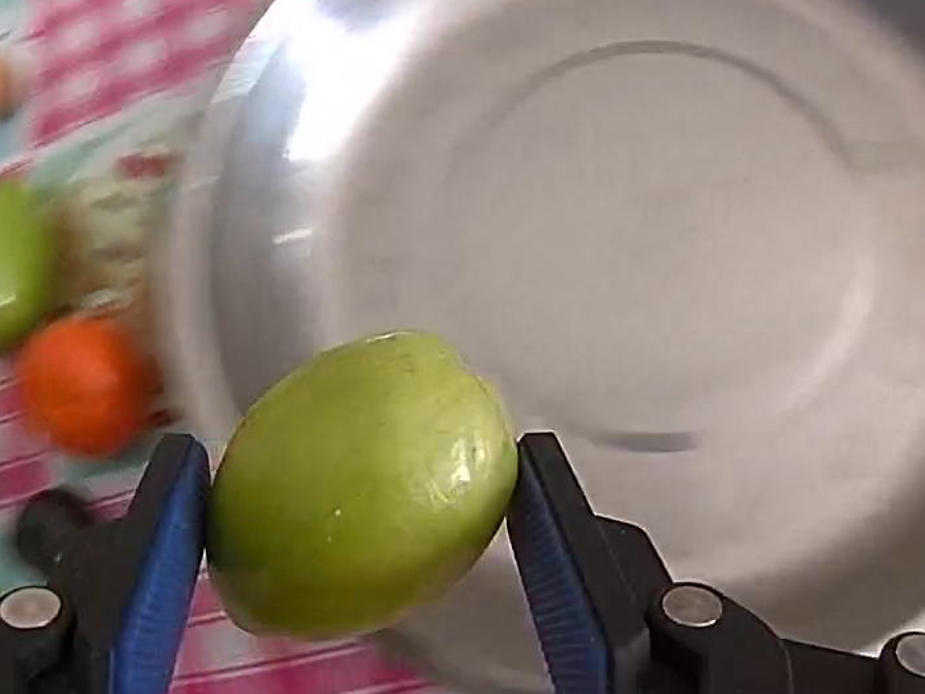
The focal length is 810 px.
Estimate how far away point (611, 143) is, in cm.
20.7
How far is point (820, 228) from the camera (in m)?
0.179
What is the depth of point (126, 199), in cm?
25.3
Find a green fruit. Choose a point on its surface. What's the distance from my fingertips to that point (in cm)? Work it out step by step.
Where the fingertips would meet: pixel (357, 470), depth ≈ 12.9 cm
Green fruit: pixel (360, 483), depth ≈ 10.0 cm
Ahead = object depth - fingertip depth = 10.0 - 12.9 = -2.9 cm
Right of the fingertips ≈ 0.0 cm
Down from the fingertips ≈ -0.6 cm
Straight-line distance = sqrt(ahead^2 + right^2 + down^2) = sqrt((-2.9)^2 + 0.0^2 + (-0.6)^2) = 3.0 cm
